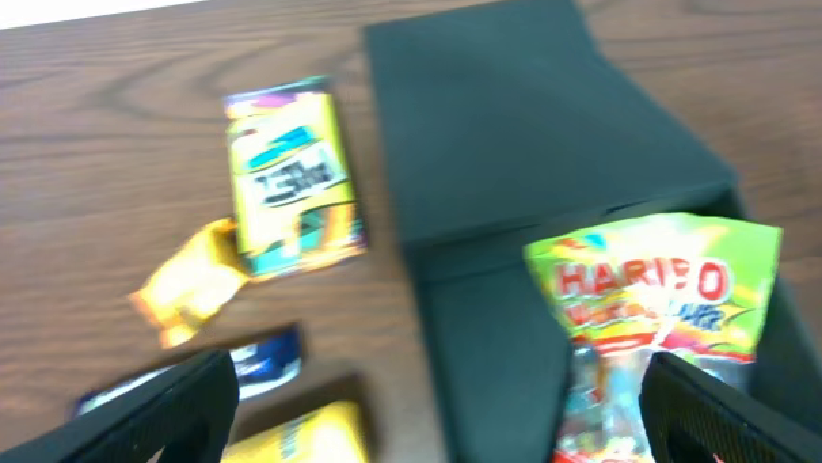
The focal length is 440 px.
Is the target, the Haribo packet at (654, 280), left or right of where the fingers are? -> Confirmed: right.
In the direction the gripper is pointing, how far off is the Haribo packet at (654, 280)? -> I'd say 5.9 inches.
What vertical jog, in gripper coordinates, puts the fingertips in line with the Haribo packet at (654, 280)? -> Move the gripper 3.0 inches down.
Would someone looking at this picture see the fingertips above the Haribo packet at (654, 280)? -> No.
